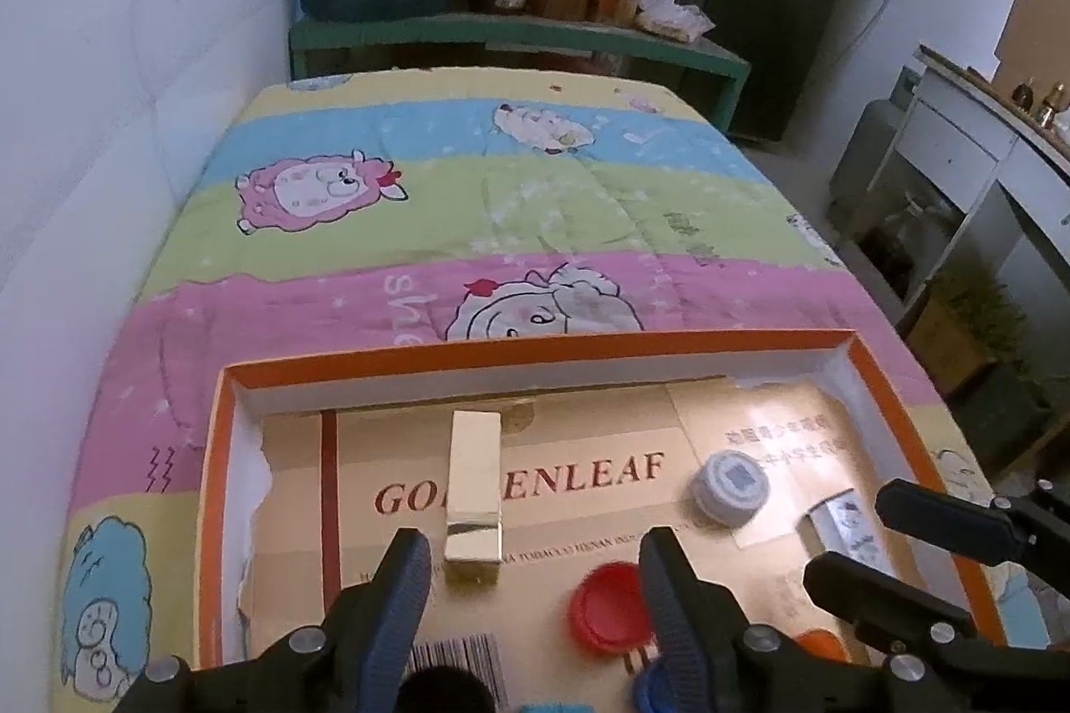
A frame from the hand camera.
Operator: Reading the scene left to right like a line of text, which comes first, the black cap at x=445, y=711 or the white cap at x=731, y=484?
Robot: the black cap
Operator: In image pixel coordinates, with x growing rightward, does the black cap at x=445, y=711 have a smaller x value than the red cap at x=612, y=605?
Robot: yes
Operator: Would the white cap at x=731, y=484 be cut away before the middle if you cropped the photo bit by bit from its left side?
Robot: no
